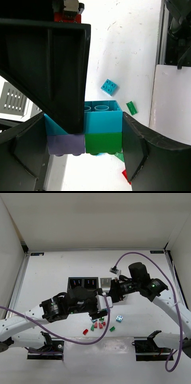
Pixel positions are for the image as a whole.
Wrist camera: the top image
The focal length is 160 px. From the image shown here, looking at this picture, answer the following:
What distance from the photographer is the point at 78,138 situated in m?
0.129

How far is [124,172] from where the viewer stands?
1.219 ft

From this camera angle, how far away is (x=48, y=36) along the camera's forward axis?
90 mm

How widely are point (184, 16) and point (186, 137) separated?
26.0 centimetres

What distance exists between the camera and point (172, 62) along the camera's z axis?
0.404 metres

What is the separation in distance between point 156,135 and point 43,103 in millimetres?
76

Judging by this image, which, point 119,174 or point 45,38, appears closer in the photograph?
point 45,38

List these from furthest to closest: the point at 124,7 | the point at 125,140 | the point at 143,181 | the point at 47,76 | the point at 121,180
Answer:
the point at 124,7
the point at 121,180
the point at 125,140
the point at 47,76
the point at 143,181

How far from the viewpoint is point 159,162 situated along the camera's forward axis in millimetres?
62

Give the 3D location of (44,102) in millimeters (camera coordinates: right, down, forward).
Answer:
(-36, 5, 108)

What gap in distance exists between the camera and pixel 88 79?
0.454m

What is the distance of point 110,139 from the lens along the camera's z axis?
131 mm

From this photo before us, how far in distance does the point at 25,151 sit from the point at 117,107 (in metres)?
0.083

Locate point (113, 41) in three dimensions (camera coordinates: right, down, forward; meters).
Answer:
(0.054, -0.159, 0.463)

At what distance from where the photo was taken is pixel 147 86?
0.411 meters

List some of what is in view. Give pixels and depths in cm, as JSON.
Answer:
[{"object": "light blue brick", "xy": [101, 120], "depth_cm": 12.6}, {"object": "green brick", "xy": [103, 142], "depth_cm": 13.2}, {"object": "lilac brick", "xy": [65, 143], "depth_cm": 13.1}]

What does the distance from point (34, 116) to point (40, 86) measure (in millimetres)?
32

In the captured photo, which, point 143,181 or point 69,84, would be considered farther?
point 69,84
